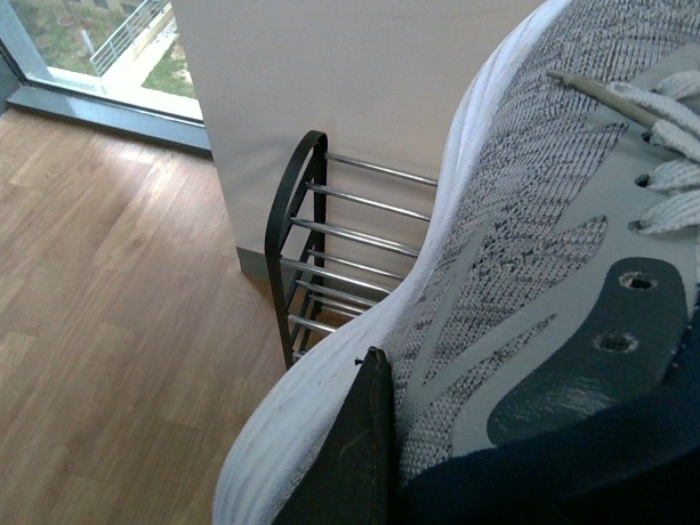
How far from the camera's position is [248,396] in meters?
0.872

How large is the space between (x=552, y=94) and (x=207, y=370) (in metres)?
0.892

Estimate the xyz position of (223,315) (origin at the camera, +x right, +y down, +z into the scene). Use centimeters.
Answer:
(-27.0, 11.3, 97.0)

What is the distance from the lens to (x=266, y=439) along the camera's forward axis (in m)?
0.121

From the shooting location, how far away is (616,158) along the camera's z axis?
0.092 meters

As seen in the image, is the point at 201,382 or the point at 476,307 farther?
the point at 201,382

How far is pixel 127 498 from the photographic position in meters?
0.779

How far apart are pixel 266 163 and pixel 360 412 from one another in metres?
0.647

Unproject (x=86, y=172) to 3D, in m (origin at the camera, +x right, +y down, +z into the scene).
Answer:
(-0.676, -0.230, 1.158)

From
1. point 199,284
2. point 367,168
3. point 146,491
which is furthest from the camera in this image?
point 199,284

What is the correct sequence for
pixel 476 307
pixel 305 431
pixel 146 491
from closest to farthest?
pixel 476 307, pixel 305 431, pixel 146 491

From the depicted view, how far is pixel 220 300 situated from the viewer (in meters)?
0.989

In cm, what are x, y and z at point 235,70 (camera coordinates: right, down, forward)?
(-14.1, -23.7, 55.9)

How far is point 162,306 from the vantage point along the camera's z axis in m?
0.972

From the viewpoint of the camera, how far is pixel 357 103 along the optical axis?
0.555m

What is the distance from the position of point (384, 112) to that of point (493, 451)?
1.756ft

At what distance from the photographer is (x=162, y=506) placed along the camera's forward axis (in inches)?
30.48

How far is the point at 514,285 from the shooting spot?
82 mm

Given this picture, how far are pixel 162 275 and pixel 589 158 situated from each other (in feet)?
3.382

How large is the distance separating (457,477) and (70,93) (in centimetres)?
152.4

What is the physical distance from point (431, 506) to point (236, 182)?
721 mm

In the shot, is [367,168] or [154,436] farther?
[154,436]

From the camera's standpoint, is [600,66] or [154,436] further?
[154,436]
